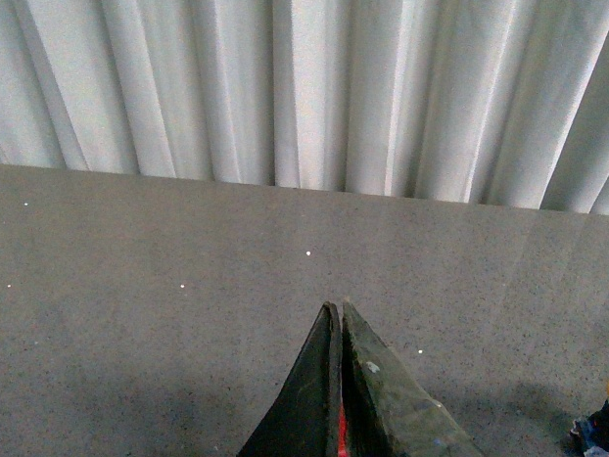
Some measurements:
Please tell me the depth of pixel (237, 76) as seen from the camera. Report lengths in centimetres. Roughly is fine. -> 64
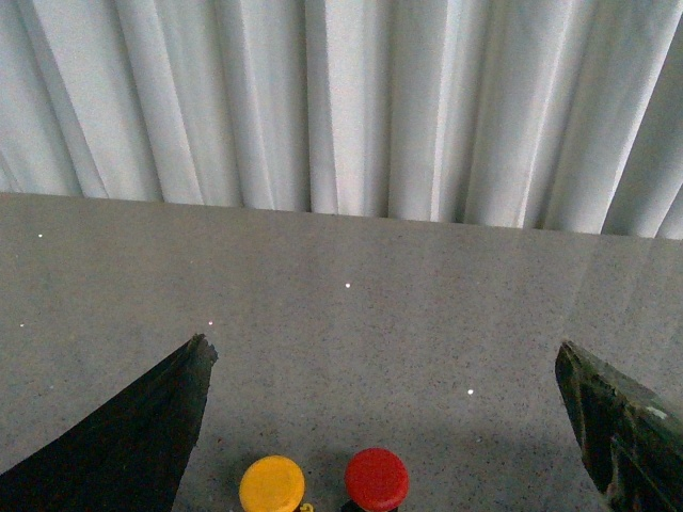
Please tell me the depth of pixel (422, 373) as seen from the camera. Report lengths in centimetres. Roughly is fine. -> 42
